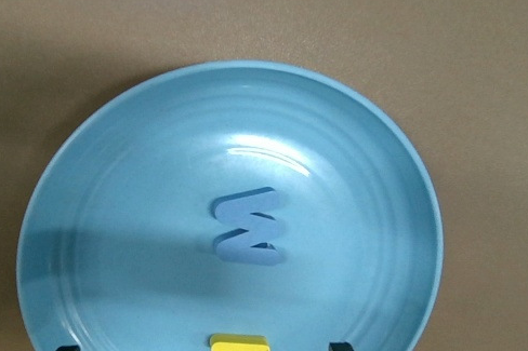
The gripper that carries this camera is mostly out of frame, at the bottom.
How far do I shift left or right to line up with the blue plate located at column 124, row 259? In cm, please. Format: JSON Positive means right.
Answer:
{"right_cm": -4.2}
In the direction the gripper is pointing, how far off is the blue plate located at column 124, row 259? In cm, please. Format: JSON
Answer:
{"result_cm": 4.3}
